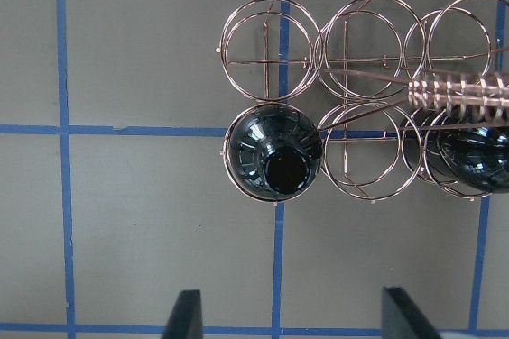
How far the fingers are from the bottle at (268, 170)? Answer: about 7.7 centimetres
